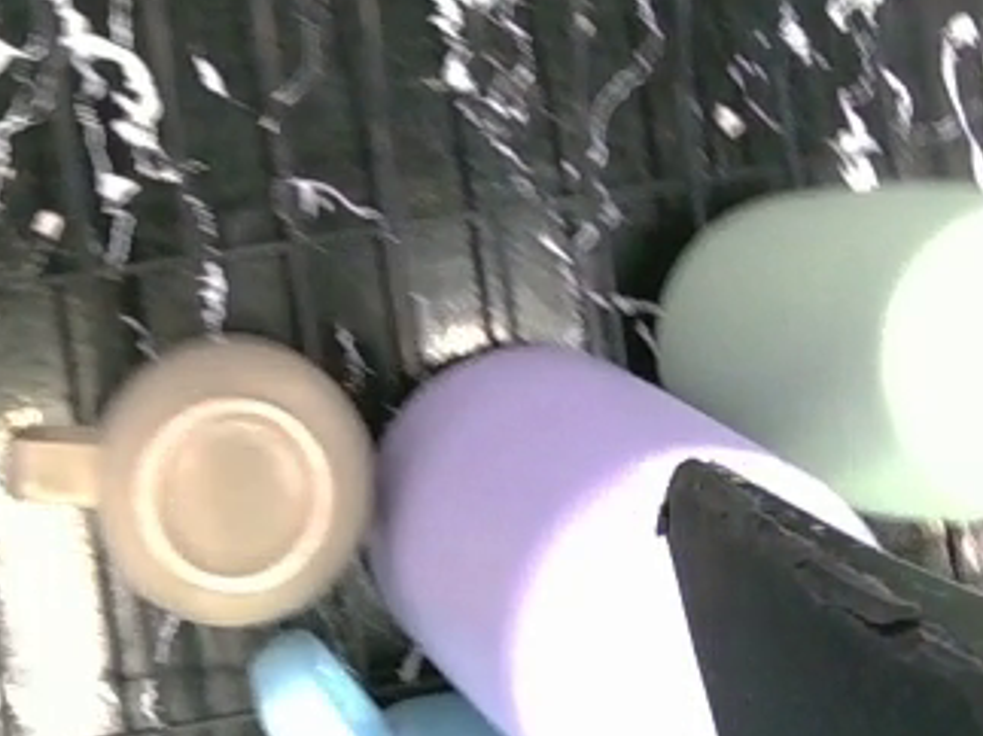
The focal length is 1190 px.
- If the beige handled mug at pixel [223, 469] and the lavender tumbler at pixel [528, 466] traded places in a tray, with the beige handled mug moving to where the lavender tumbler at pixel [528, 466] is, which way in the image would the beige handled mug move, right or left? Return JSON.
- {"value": "right"}
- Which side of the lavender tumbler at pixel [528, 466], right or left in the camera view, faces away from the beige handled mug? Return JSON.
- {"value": "right"}
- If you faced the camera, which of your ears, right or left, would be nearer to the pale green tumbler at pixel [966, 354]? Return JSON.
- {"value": "left"}
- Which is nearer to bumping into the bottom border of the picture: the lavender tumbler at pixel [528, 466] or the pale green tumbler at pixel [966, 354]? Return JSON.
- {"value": "the lavender tumbler"}
